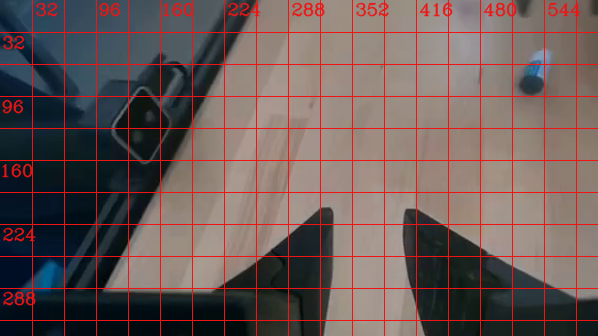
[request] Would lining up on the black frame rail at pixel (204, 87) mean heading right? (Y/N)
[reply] N
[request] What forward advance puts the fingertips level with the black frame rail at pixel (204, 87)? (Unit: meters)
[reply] Something like 0.210 m.
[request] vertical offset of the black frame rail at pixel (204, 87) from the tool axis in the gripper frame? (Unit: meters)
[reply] Roughly 0.021 m up.
